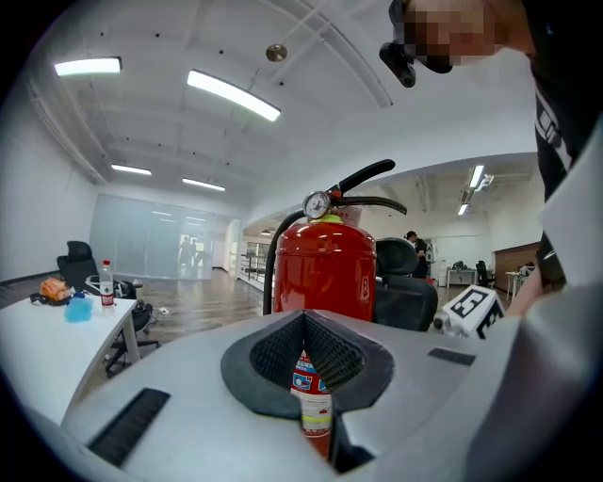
Could you estimate how much farther the surface at (325, 132) is from the camera than the surface at (180, 315)?
(1) 5 feet
(2) 2 feet
(3) 3 feet
(4) 8 feet
Answer: 3
The surface at (304, 160) and the extinguisher at (324, 264): which is further from the camera?
(1) the surface at (304, 160)
(2) the extinguisher at (324, 264)
Answer: 1
If I'm looking through this camera, how far away is the surface at (254, 173)?
(1) 2 feet
(2) 15 feet
(3) 3 feet
(4) 7 feet
Answer: 2
When you look at this photo, can you tell me which of the two, the surface at (279, 276) or the surface at (431, 219), is positioned farther away from the camera that took it?
(1) the surface at (279, 276)
(2) the surface at (431, 219)
Answer: 2
Checking: how far is the surface at (319, 152) from my camera right now?
(1) 6 feet
(2) 13 feet
(3) 9 feet
(4) 21 feet
Answer: 3
